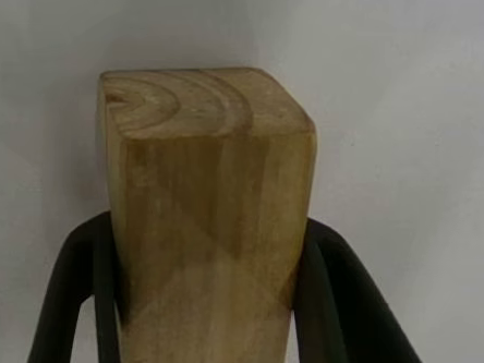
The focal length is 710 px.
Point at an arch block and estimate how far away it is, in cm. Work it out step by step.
Position in the image: (208, 249)
Opposite edges: (119, 258), (303, 241)
Size in pixels = sqrt((303 - 119)^2 + (258 - 241)^2) = 185 px
Real size: about 2.7 cm
Depth = focal length * real size / size in pixels = 710 * 2.7 / 185 = 10.4 cm
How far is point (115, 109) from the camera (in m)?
0.10
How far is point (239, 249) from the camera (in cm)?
10.3
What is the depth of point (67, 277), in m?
0.11
